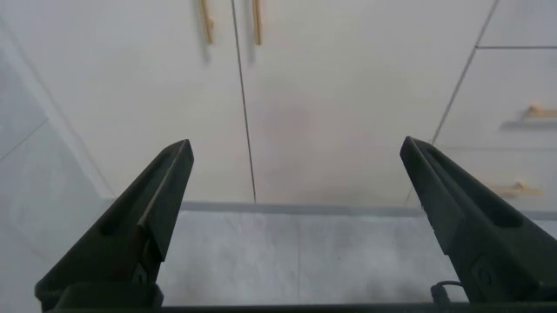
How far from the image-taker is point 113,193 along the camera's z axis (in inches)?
30.50

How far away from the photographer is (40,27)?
0.469m

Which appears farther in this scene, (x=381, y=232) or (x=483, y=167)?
(x=381, y=232)

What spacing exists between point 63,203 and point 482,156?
1.003m

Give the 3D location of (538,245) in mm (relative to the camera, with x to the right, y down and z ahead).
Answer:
(65, 21, 69)

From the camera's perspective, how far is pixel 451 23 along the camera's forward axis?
17.78 inches

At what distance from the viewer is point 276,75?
52.4cm

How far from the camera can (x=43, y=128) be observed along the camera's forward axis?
591 millimetres

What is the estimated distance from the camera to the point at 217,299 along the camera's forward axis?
0.716m

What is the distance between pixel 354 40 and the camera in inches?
18.71

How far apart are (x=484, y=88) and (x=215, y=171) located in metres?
0.608

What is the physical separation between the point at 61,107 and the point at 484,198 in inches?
28.69

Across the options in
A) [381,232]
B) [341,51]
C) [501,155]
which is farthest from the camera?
[381,232]

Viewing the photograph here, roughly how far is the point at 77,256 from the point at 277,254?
2.545 feet

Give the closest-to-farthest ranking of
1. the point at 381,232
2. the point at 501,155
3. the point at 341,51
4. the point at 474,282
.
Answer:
the point at 474,282 → the point at 341,51 → the point at 501,155 → the point at 381,232

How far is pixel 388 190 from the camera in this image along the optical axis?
746mm

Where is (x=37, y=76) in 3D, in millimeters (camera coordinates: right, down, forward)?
(-465, -164, 531)

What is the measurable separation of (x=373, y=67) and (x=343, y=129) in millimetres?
146

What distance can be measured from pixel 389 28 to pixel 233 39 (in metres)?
0.262

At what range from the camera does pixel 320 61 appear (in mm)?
503

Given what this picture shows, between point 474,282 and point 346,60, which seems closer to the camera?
point 474,282

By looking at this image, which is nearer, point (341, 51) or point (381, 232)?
point (341, 51)

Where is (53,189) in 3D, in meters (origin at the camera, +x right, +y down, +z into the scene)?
(-0.509, 0.064, 0.624)
